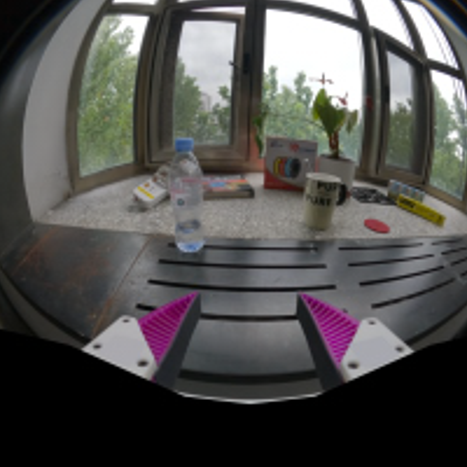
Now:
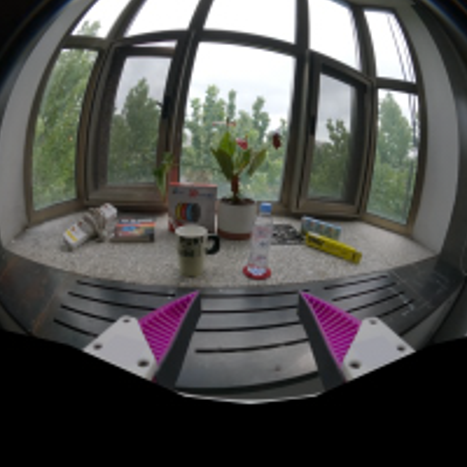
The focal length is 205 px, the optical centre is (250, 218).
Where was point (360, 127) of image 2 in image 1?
[422, 103]
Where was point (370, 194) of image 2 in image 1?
[431, 168]
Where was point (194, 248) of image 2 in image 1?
[332, 195]
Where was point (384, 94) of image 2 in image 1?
[435, 75]
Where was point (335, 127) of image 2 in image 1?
[399, 101]
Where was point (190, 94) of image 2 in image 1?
[266, 55]
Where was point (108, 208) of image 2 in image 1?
[189, 164]
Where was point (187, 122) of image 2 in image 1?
[267, 82]
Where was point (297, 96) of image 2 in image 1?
[368, 67]
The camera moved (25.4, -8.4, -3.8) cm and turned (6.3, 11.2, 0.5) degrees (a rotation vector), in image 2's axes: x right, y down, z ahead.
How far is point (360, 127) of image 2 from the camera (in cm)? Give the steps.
Match in image 1: (422, 103)
Lens distortion: too large to triangulate
Depth ≈ 120.4 cm
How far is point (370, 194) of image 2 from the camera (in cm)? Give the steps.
Match in image 1: (431, 168)
Lens distortion: too large to triangulate
Depth ≈ 139.6 cm
